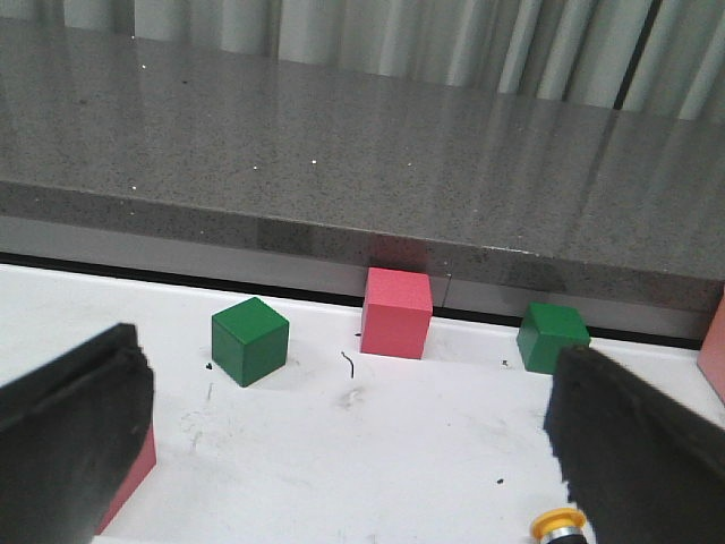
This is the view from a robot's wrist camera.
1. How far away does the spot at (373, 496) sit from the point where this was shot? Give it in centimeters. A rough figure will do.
40
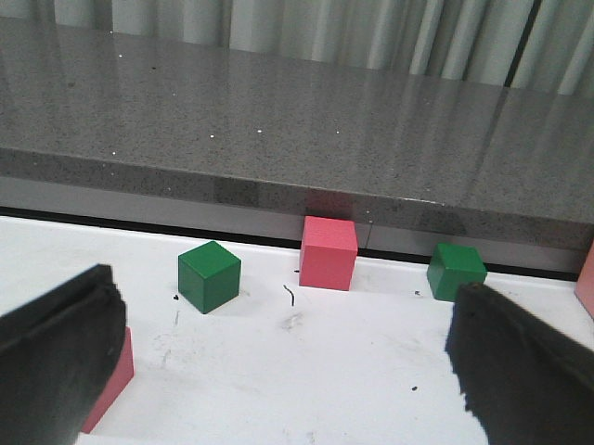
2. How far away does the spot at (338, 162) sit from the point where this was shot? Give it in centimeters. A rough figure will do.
61
